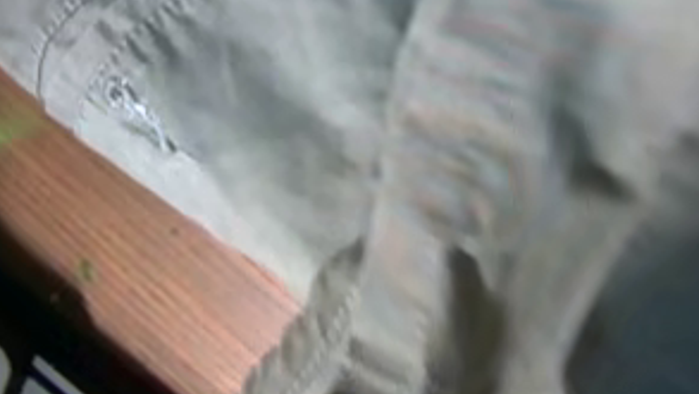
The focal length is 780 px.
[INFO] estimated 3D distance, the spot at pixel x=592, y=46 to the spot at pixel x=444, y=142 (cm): 3.6
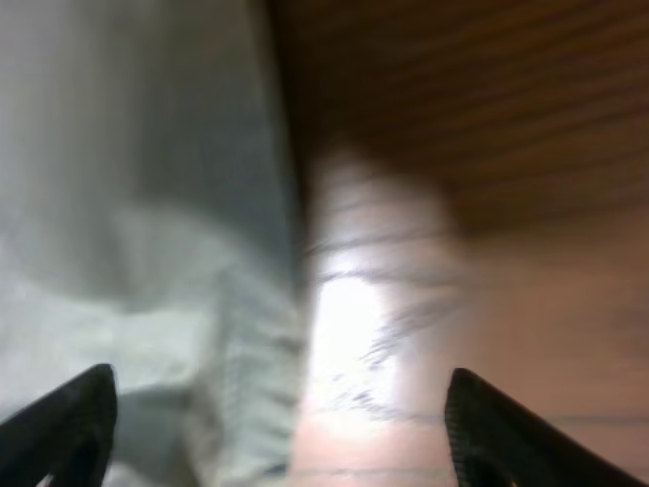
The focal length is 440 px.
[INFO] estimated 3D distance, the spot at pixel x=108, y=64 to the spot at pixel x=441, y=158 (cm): 9.4
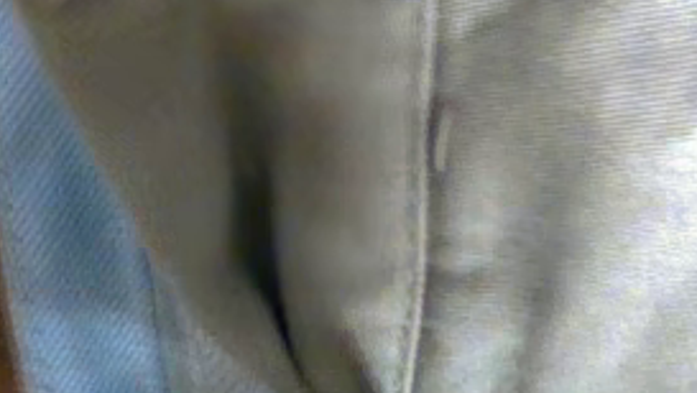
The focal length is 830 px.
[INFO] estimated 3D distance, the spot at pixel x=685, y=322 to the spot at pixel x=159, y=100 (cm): 7.8
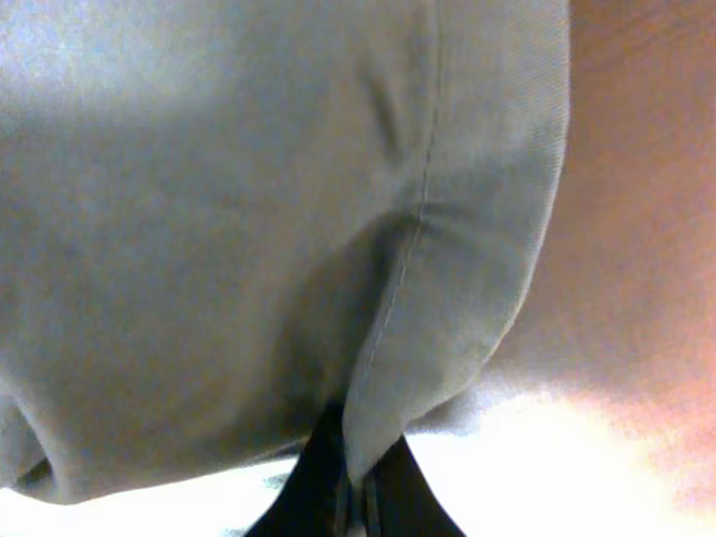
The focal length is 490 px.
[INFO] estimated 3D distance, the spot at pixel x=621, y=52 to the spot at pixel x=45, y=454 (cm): 13.1
